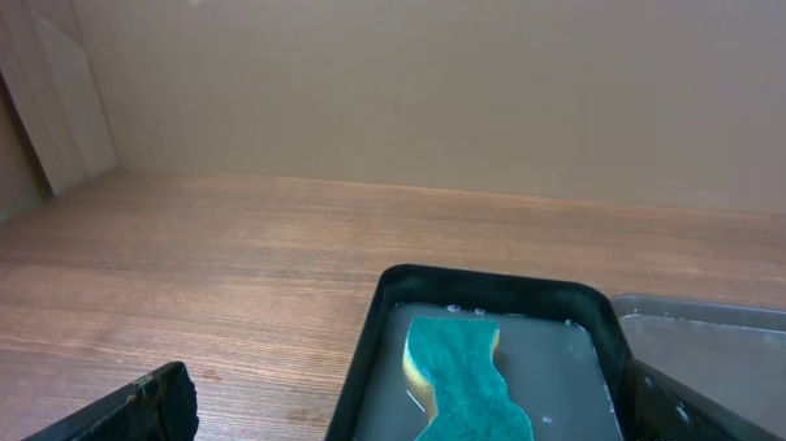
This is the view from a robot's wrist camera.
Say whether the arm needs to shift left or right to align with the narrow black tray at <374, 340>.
left

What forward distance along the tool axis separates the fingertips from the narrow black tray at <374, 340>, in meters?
0.188

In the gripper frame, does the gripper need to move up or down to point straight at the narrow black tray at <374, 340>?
down

